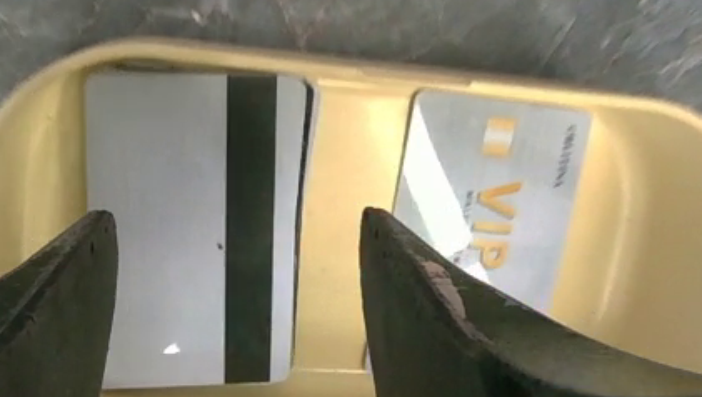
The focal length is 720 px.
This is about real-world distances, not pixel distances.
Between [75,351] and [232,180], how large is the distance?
0.084 metres

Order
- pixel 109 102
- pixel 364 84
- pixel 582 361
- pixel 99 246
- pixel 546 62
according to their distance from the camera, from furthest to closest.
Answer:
pixel 546 62
pixel 364 84
pixel 109 102
pixel 99 246
pixel 582 361

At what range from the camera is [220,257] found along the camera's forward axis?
7.50 inches

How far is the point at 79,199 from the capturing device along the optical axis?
0.601 ft

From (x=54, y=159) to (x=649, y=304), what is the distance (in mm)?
171

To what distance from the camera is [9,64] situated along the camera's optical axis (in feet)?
0.577

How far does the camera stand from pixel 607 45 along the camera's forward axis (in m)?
0.218

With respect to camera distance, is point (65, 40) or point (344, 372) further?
point (344, 372)

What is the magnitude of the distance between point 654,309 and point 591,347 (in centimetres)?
14.6

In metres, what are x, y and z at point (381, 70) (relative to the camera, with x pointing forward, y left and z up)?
(0.186, -0.007, 0.033)

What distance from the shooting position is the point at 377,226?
0.444ft

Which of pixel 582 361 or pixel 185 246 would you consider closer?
pixel 582 361

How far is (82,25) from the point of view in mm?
178

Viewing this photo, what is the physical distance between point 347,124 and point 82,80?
2.81 inches

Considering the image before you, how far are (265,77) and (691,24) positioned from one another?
0.129 metres

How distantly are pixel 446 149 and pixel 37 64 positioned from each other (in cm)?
11.4

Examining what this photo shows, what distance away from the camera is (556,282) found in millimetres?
229

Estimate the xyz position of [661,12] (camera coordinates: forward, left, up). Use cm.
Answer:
(22.0, -8.9, 5.5)

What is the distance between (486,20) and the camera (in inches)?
8.13

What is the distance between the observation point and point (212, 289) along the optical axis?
192 millimetres

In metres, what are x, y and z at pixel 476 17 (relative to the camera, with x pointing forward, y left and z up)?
(0.206, -0.034, 0.051)

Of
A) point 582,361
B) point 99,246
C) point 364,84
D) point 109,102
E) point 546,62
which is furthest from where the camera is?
point 546,62
